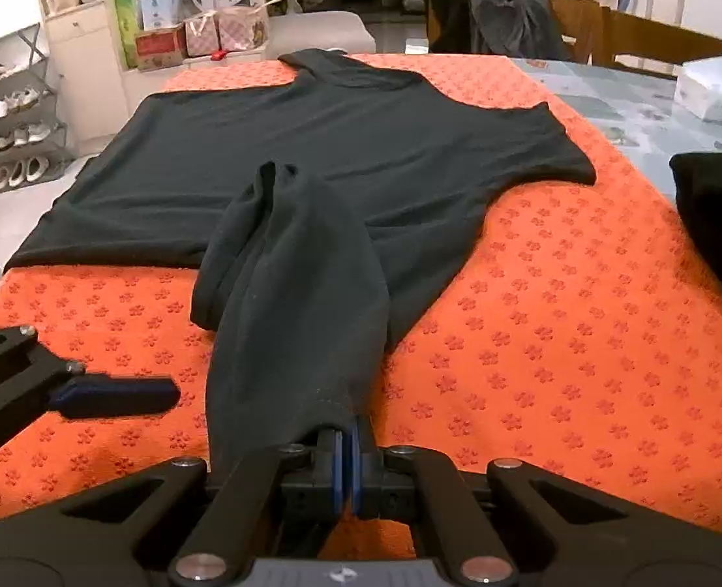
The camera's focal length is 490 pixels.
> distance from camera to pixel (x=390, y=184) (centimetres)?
40.5
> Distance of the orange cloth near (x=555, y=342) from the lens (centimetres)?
28.3
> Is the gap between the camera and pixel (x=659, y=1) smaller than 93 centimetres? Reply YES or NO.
NO
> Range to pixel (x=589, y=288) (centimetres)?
31.9
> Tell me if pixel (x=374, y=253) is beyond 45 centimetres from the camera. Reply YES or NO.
NO
